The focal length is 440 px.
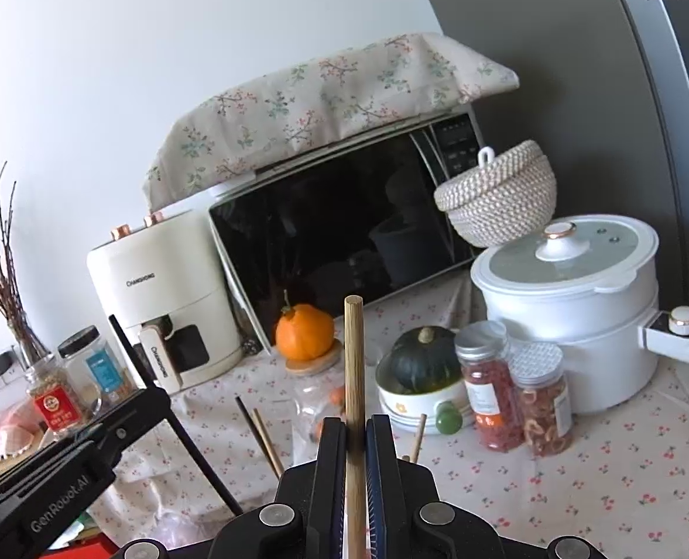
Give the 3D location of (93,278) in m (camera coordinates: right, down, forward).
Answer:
(-0.451, -0.009, 0.697)

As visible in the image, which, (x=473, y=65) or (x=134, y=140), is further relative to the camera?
(x=134, y=140)

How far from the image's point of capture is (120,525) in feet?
2.377

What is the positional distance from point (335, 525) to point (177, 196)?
0.563 m

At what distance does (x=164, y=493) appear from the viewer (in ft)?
2.299

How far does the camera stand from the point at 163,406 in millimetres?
210

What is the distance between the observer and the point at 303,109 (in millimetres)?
598

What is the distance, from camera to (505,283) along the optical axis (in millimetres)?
449

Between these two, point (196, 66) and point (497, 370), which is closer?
point (497, 370)

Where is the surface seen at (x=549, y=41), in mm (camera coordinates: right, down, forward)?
(349, -419, 616)

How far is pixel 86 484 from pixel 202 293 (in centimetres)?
60.7

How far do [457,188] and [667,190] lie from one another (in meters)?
0.340

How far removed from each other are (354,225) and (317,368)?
0.779ft

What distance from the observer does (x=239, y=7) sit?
840mm

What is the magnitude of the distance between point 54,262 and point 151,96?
1.457 feet

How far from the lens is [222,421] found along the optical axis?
72.5 cm

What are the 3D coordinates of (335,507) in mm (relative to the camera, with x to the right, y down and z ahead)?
(-2, 39, 68)

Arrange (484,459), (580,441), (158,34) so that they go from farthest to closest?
1. (158,34)
2. (484,459)
3. (580,441)

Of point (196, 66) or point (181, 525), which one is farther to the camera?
point (196, 66)

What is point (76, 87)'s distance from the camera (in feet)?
2.632

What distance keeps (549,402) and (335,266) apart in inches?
15.51

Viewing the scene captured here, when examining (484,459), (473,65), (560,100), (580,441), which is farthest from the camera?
(560,100)

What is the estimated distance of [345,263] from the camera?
0.692 metres
